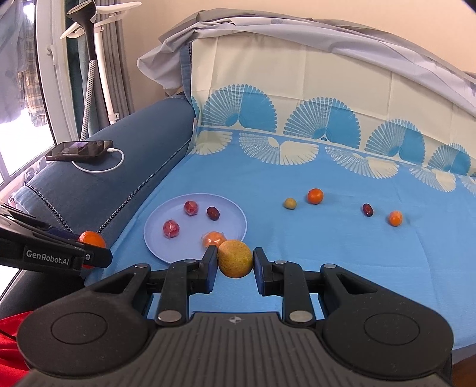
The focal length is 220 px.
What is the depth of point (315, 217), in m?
0.471
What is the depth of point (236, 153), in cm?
71.6
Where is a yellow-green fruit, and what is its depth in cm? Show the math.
Location: (235, 257)
Edge pixels: (232, 239), (237, 277)
Span in pixels = sqrt((237 - 232)**2 + (277 - 239)**2) = 38 px
Physical span ~ 2.3 cm
Distance from the camera = focal length * physical span / span in pixels = 220 * 2.3 / 38 = 13.3 cm
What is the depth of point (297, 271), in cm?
8.9
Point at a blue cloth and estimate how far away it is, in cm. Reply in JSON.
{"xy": [424, 260], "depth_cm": 33.7}
